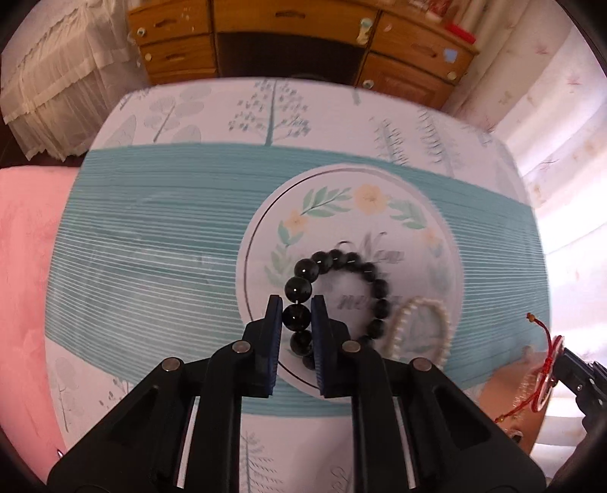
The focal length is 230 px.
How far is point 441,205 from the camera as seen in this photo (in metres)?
0.204

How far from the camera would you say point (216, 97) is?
23.0 centimetres

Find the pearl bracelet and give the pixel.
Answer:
(421, 326)

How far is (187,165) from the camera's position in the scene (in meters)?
0.194

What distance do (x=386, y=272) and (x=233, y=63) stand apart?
84.5 cm

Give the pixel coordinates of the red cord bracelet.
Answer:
(544, 383)

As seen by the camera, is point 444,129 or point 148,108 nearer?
point 148,108

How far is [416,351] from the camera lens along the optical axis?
154mm

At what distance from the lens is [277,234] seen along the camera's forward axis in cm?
17.8

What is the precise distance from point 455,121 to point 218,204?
1.159 feet

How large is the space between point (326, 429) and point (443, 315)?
0.135 meters

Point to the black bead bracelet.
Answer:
(342, 300)

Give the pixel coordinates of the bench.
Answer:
(32, 253)

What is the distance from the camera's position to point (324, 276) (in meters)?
0.170

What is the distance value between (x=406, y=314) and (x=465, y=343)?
0.078 meters

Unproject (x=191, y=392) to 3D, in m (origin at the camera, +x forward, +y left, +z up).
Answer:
(0.063, 0.037, -0.055)

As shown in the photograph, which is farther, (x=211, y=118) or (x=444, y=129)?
(x=444, y=129)

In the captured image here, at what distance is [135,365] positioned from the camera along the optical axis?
13.0 cm

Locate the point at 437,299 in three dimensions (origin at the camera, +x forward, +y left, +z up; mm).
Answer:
(169, -121, -53)

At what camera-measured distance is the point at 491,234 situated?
20.1 centimetres

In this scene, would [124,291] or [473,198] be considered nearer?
[124,291]

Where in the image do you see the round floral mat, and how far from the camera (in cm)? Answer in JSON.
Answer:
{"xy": [379, 197], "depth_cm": 19.9}
